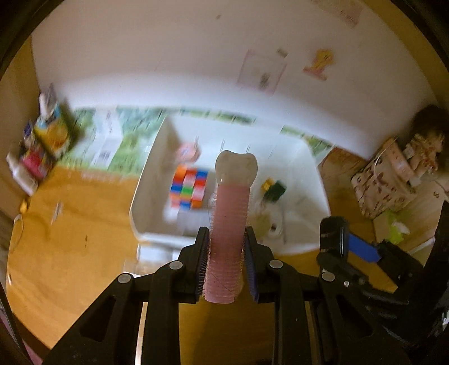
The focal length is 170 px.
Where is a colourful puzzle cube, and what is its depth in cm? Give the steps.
Position in the image: (187, 189)
Opposite edges: (171, 184), (204, 190)
Size in pixels = √((204 - 171)² + (190 - 184)²) = 34 px
True size ≈ 5.5 cm
Distance = focal length × true size / size in pixels = 170 × 5.5 / 34 = 27.5 cm
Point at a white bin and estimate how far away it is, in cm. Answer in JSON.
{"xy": [284, 157], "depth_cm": 40.5}
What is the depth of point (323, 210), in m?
0.27
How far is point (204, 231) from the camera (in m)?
0.11
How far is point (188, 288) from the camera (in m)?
0.07
